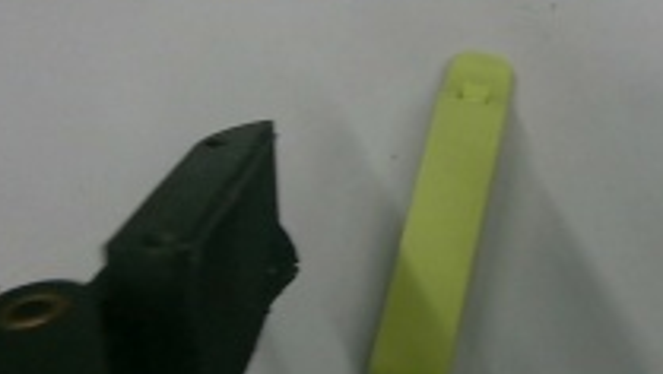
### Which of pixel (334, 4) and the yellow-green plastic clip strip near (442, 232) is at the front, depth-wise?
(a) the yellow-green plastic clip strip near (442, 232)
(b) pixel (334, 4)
a

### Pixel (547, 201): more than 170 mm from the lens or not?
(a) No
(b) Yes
a

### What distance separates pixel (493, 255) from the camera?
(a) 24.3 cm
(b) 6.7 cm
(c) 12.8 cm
c

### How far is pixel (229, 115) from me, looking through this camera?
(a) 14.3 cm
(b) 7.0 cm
a

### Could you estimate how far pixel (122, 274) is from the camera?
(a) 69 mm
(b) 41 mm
a

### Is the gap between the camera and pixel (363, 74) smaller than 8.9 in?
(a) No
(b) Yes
b

